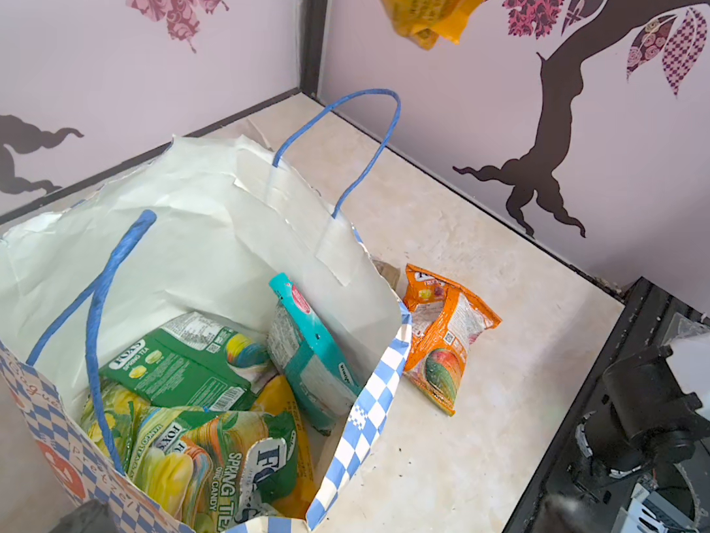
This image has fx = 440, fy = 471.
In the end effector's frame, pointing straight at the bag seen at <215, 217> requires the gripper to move down.
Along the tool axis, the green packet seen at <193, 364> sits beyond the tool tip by 12.6 inches.
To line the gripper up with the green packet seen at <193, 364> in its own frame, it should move 5.2 inches to the left and 8.0 inches down.
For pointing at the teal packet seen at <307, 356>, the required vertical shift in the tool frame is down.
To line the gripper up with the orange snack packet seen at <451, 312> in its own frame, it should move 6.2 inches to the right and 6.9 inches down.
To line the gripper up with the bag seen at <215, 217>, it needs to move 3.8 inches to the left.
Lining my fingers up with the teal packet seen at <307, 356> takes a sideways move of 0.3 inches to the left.
